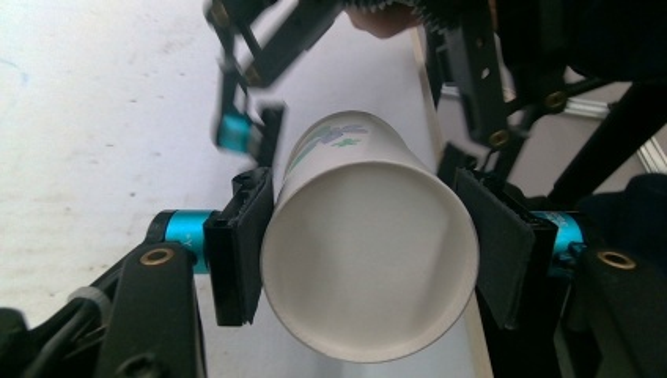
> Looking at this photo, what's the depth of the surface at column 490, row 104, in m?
From the lens, the surface at column 490, row 104 is about 0.121 m away.
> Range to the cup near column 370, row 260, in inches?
In camera coordinates, the cup near column 370, row 260 has a depth of 3.3 in.
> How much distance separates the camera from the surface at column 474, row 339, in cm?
The estimated depth of the surface at column 474, row 339 from the camera is 18.3 cm.
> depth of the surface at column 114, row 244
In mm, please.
The camera is separated from the surface at column 114, row 244 by 192 mm.
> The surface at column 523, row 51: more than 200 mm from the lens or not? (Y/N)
N
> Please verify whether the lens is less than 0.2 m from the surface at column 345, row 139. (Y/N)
Y
